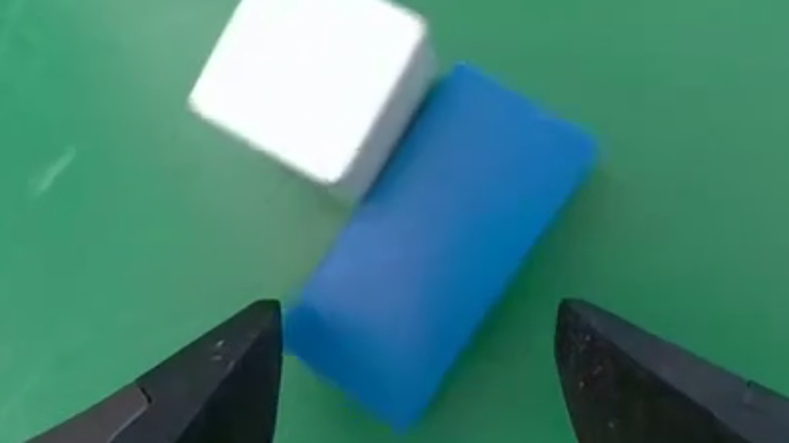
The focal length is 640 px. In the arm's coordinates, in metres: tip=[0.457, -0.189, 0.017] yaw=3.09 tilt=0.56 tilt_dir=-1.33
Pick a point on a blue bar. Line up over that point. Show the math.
Blue bar: pixel (441, 242)
Where the gripper would land: (425, 339)
Offset right in the picture ≈ 0.004 m
Offset up in the picture ≈ 0.016 m
Picture right, in the arm's axes = (cos(yaw), sin(yaw)) = (cos(3.09), sin(3.09)) = (-0.999, 0.052)
Picture up, in the arm's axes = (-sin(yaw), cos(yaw)) = (-0.052, -0.999)
Move = offset right × picture right + offset up × picture up = 0.004 × (-0.999, 0.052) + 0.016 × (-0.052, -0.999) = (-0.005, -0.016) m
Target = tip + move = (0.457, -0.189) + (-0.005, -0.016) = (0.452, -0.205) m
Length of the move = √((-0.005)² + (-0.016)²) = 0.017 m
Lined up already (within 0.02 m)? 0.017 < 0.02, so yes
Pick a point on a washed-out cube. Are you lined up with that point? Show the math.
Washed-out cube: pixel (313, 68)
Where the gripper would land: (425, 339)
Offset right in the picture ≈ -0.014 m
Offset up in the picture ≈ 0.041 m
Picture right, in the arm's axes = (cos(yaw), sin(yaw)) = (cos(3.09), sin(3.09)) = (-0.999, 0.052)
Picture up, in the arm's axes = (-sin(yaw), cos(yaw)) = (-0.052, -0.999)
Move = offset right × picture right + offset up × picture up = -0.014 × (-0.999, 0.052) + 0.041 × (-0.052, -0.999) = (0.012, -0.042) m
Target = tip + move = (0.457, -0.189) + (0.012, -0.042) = (0.469, -0.231) m
Length of the move = √(0.012² + (-0.042)²) = 0.044 m
Lined up (within 0.02 m)? 0.044 ≥ 0.02, so no
